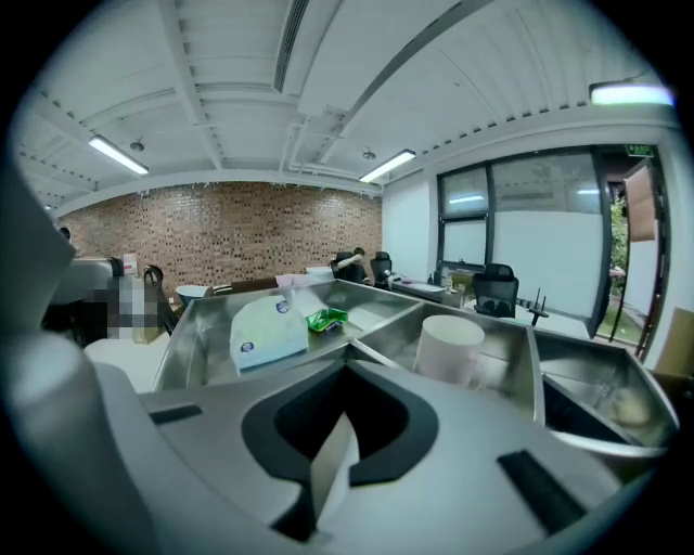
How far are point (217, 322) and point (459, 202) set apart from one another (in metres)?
3.467

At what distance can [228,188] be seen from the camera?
254.0cm

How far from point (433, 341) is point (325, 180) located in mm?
3715

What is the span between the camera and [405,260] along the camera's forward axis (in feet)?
11.039

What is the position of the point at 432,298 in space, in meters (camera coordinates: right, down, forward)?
(0.962, 0.246, 1.717)

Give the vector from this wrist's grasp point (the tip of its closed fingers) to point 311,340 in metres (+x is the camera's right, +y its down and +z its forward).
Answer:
(-0.068, 0.086, 0.232)

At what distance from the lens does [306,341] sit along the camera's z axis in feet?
1.017

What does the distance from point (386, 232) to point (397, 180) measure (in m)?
1.232

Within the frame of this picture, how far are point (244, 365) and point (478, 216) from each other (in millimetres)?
3188

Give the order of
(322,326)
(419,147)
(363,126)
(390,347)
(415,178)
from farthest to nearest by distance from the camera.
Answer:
(415,178) > (419,147) > (363,126) > (322,326) > (390,347)

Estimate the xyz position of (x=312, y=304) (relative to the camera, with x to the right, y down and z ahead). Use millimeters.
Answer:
(-113, 92, 543)

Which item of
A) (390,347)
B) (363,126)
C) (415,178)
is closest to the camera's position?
(390,347)

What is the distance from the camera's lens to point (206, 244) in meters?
2.559

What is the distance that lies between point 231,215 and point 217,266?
1023mm

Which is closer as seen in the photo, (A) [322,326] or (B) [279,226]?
(A) [322,326]

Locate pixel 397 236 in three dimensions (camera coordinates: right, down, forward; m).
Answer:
(1.134, -0.889, 3.515)

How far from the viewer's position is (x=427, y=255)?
9.272 feet

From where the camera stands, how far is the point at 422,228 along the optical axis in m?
2.885

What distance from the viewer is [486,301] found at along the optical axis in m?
1.326

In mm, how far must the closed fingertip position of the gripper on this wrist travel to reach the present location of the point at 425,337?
141

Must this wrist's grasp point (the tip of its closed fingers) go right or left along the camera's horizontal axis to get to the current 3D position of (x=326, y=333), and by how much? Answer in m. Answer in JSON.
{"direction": "left", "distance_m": 0.039}

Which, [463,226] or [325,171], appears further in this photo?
[325,171]

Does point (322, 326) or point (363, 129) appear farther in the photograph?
point (363, 129)

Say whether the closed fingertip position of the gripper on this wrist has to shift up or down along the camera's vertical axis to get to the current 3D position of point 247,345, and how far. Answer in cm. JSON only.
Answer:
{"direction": "down", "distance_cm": 6.6}

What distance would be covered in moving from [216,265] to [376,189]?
3895 millimetres

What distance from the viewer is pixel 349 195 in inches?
140.71

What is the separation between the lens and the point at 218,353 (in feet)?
0.873
